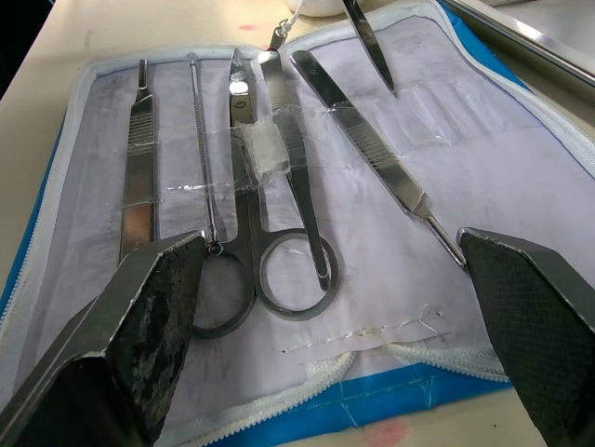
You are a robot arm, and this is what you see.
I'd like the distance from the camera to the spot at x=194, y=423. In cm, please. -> Approximately 7.3 centimetres.
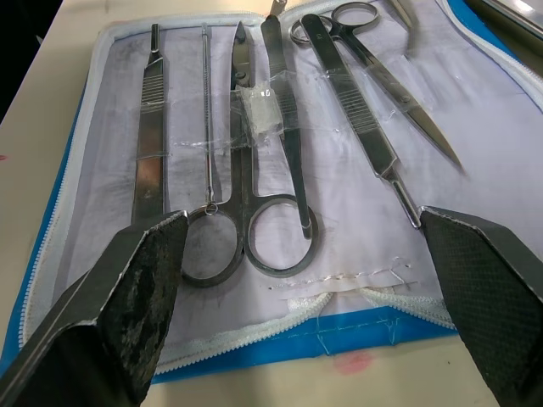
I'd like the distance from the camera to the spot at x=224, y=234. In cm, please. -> Approximately 9.8 centimetres.
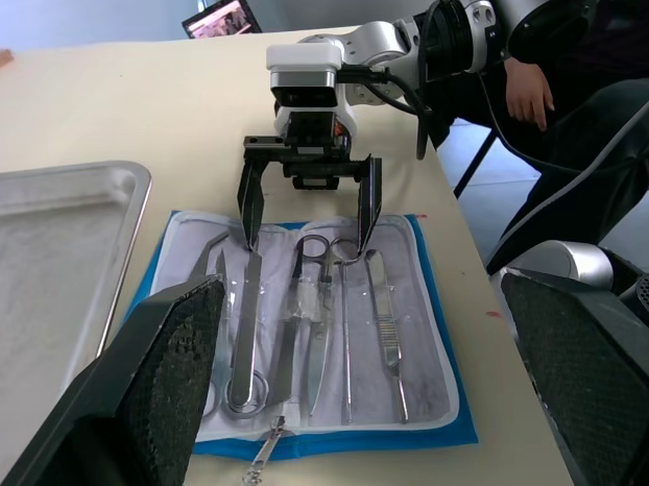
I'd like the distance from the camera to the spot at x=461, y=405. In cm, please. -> Approximately 19.6 centimetres.
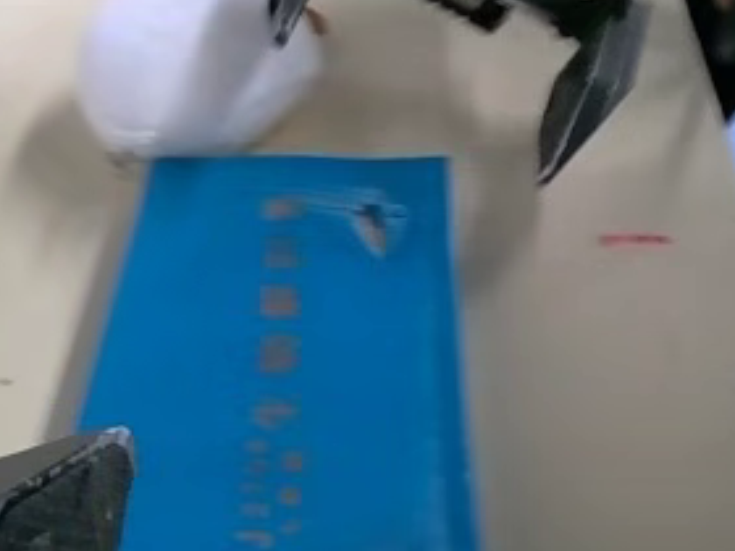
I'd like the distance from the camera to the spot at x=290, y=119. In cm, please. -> Approximately 33.6 centimetres.
